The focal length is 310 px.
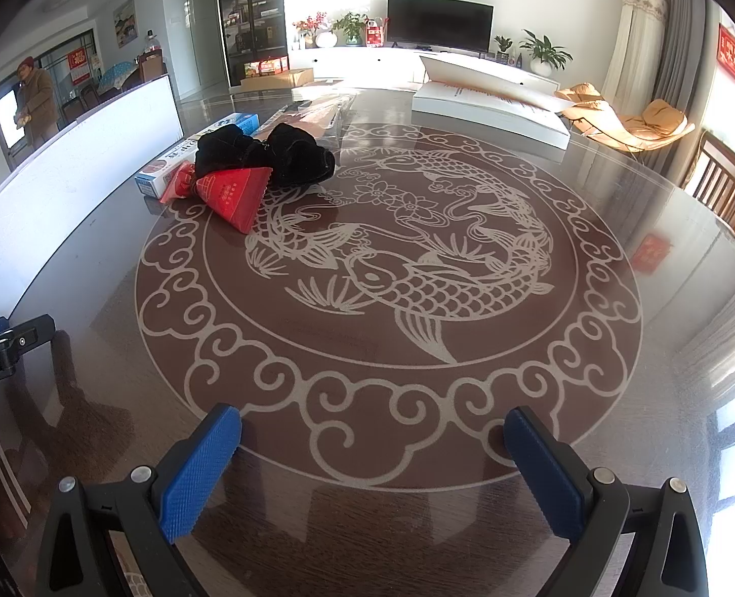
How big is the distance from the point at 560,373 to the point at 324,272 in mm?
125

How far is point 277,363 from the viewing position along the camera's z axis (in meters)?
0.125

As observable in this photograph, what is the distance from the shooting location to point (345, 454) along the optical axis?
101 mm

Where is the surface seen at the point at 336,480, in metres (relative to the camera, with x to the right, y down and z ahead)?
(-0.011, 0.063, 0.096)

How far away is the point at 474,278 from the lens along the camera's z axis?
6.10 inches

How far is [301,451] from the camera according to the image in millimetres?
102

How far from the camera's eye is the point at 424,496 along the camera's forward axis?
9.1 cm

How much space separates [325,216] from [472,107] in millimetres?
271

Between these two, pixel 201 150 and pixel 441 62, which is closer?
pixel 201 150

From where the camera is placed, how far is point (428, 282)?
153 mm

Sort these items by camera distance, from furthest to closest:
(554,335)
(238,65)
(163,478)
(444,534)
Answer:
(238,65) → (554,335) → (444,534) → (163,478)

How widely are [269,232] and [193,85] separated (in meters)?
4.737

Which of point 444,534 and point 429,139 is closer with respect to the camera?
point 444,534

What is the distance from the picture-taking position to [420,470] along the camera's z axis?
0.320ft

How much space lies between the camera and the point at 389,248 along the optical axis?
16.9 cm

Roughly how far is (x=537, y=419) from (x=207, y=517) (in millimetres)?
125

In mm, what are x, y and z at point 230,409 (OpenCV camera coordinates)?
(-50, 40, 100)

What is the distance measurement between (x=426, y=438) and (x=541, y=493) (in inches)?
1.89

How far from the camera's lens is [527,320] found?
5.44 inches

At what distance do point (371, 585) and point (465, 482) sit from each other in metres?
0.050

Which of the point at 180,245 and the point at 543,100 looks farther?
the point at 543,100

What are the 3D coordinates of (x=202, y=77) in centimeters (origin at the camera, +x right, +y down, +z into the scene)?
(-231.3, -316.1, 310.0)

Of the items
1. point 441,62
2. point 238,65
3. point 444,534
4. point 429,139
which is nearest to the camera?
point 444,534
